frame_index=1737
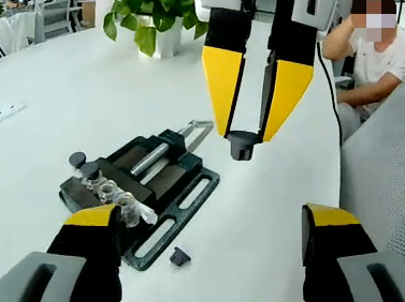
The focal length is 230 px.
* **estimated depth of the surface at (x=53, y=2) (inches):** 75.6
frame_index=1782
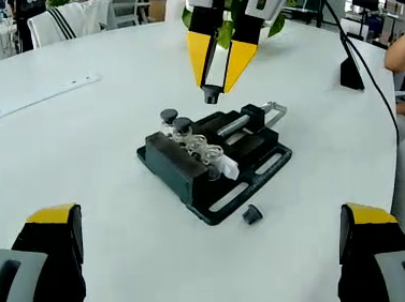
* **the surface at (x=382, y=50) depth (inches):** 40.3
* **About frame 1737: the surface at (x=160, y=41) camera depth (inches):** 23.0
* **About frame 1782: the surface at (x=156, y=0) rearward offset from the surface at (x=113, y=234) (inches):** 125.8
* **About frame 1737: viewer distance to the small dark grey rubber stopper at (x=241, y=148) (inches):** 4.8
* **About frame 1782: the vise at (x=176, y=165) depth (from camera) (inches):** 8.3
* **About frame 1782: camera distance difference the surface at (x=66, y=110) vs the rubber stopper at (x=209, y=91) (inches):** 6.5
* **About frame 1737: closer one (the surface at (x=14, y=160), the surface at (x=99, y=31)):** surface at (x=14, y=160)
